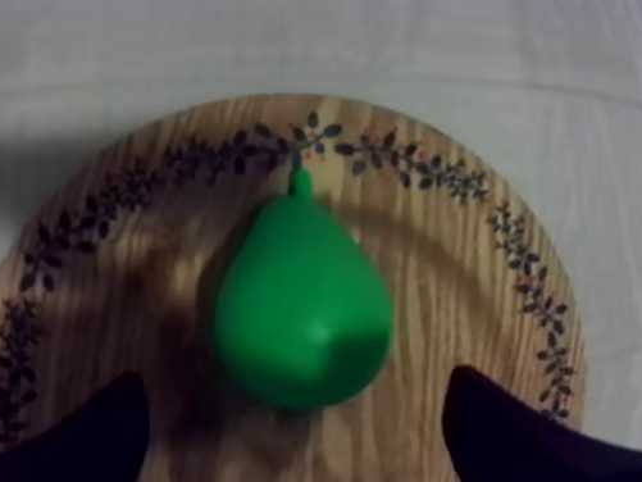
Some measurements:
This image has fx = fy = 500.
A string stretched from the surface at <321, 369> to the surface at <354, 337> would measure 0.7 inches.
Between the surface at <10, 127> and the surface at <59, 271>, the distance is 3.1 inches.
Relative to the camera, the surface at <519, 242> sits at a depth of 9.6 inches.
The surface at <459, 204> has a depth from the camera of 9.3 inches.
